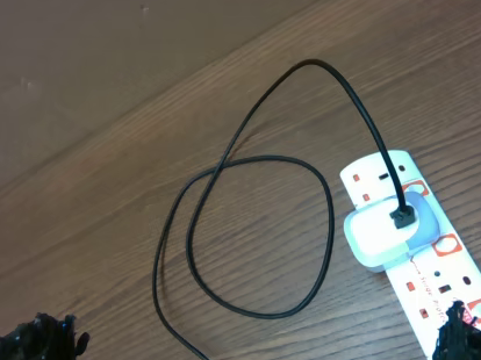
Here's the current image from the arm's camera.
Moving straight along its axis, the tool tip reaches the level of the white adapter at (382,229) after 19cm.
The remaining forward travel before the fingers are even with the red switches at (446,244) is 19cm.
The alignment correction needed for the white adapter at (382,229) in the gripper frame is 10cm right and 7cm down.
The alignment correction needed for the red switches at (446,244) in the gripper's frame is 15cm right and 9cm down.
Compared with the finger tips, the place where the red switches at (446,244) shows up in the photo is higher.
